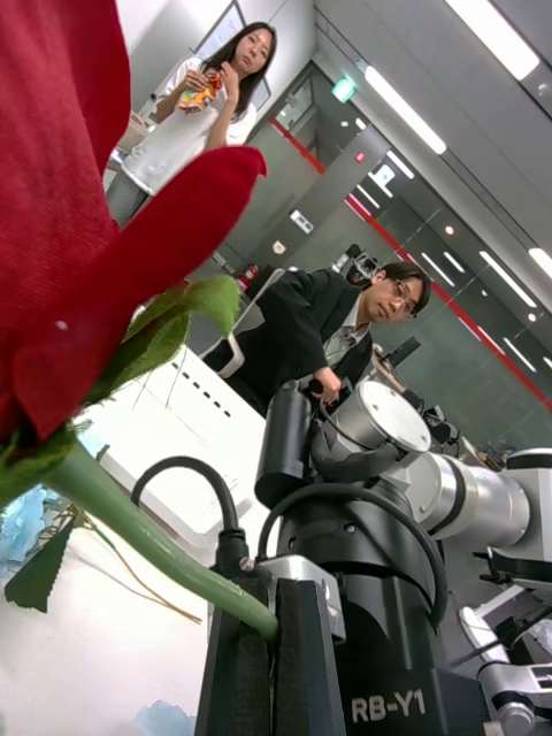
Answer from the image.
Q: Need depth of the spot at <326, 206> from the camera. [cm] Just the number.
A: 519.4
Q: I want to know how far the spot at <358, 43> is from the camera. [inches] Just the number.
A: 165.7
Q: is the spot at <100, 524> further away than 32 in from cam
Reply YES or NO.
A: NO
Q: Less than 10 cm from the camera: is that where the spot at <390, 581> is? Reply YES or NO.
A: NO
